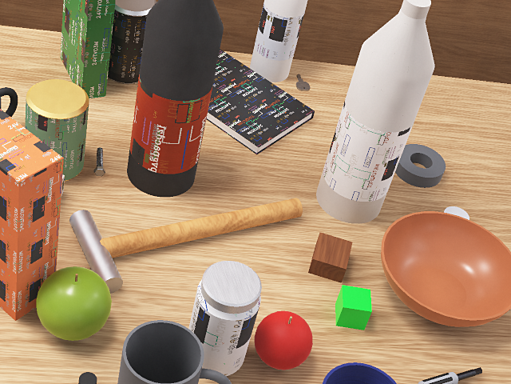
the hammer located at (168, 234) camera distance:
1139 millimetres
lens-to-block located at (330, 258) distance:
1158 millimetres
farther item, the jar located at (226, 314) vs the spot at (279, 77):
the spot at (279, 77)
depth offset the spot at (416, 166) relative to the spot at (160, 370):
328 millimetres
distant one of the spot at (121, 255), the spot at (238, 45):
the spot at (238, 45)
